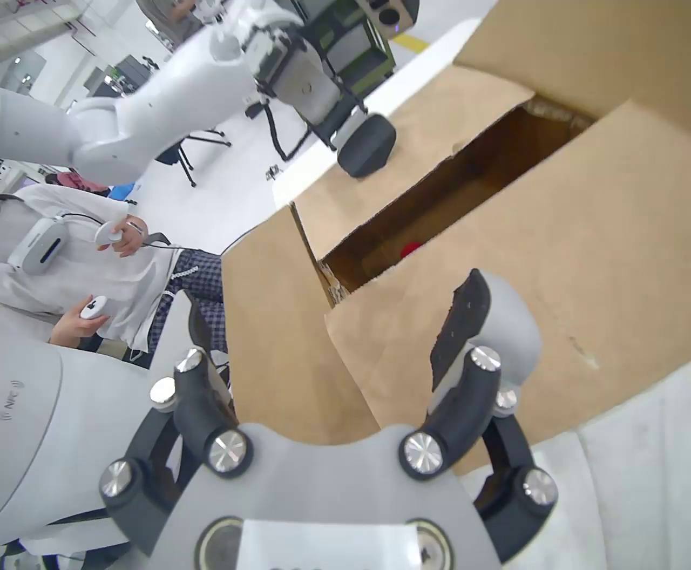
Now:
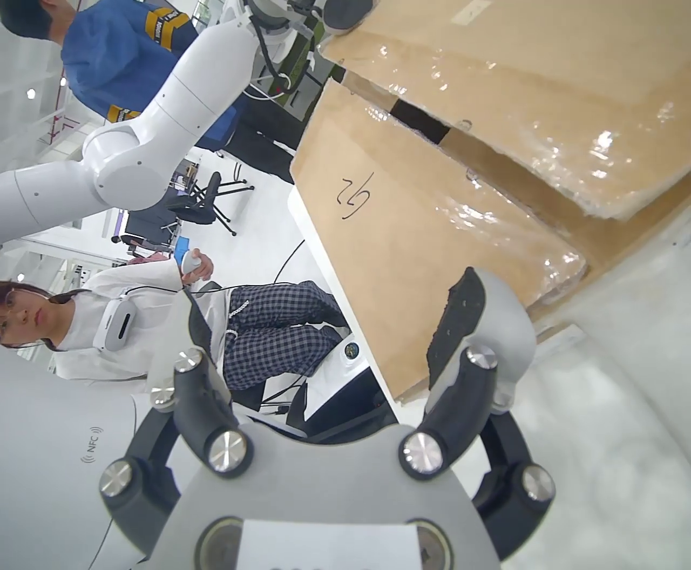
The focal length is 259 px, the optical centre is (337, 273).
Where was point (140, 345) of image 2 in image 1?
[60, 277]
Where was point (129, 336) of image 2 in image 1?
[51, 264]
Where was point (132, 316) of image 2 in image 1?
[62, 243]
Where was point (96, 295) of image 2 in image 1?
[27, 207]
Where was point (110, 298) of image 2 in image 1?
[44, 215]
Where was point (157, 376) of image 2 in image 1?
on the gripper
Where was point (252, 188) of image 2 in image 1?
[229, 144]
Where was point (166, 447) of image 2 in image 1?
on the gripper
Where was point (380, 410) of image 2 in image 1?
hidden
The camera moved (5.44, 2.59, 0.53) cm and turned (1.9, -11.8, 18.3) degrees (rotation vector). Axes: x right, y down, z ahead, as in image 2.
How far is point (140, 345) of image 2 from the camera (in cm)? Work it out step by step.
Match in image 1: (60, 277)
Lens distortion: too large to triangulate
Estimated depth ≈ 74.4 cm
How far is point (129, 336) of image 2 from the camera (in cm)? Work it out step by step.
Match in image 1: (51, 264)
Lens distortion: too large to triangulate
Estimated depth ≈ 73.1 cm
